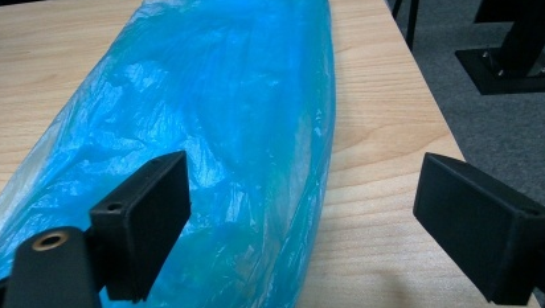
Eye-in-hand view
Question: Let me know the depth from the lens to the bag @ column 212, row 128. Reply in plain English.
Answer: Roughly 17.7 centimetres from the viewpoint.

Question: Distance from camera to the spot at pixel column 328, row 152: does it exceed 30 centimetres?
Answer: No

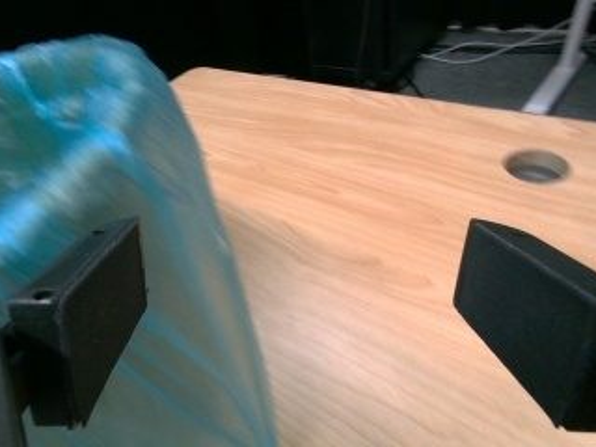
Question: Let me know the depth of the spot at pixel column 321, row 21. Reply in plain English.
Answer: Roughly 155.6 centimetres from the viewpoint.

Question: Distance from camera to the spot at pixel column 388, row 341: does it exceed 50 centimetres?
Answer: No

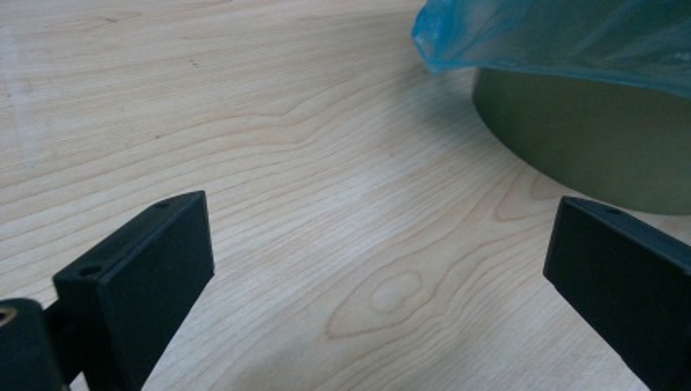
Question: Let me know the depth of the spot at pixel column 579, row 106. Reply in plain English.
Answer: Roughly 16.6 centimetres from the viewpoint.

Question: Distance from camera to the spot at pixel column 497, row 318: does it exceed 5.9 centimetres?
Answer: Yes

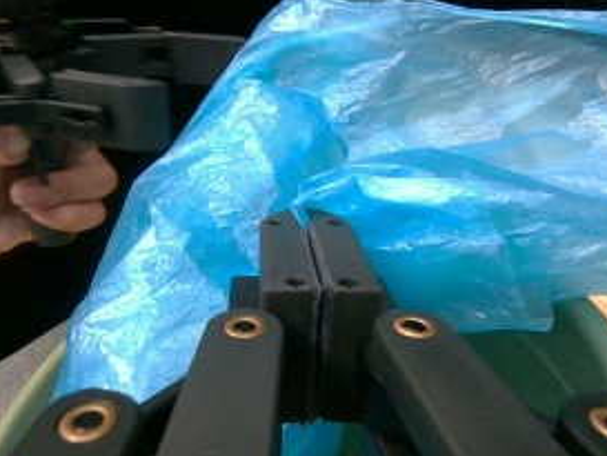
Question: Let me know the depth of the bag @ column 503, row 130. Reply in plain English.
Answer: Roughly 16.5 centimetres from the viewpoint.

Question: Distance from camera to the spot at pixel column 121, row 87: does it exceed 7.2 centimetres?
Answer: Yes

